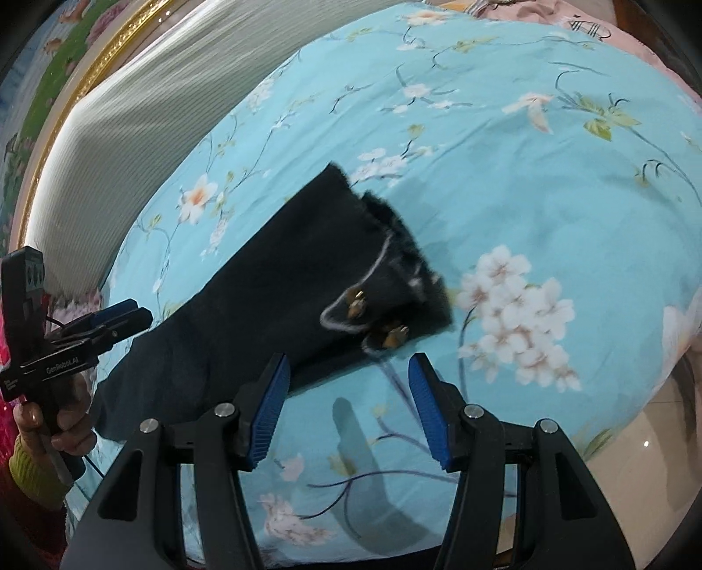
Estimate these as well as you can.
Input: Kindly provide the distance between pixel (420,518) and the grey ribbed headboard near (152,110). No need to be exact.
Output: 28 in.
Input: Kindly provide the distance between pixel (192,168) and pixel (521,183). No need to be exact.
Output: 22 in.
Input: Kindly provide the distance between pixel (477,285) and pixel (417,490). No need to be exact.
Output: 4 in.
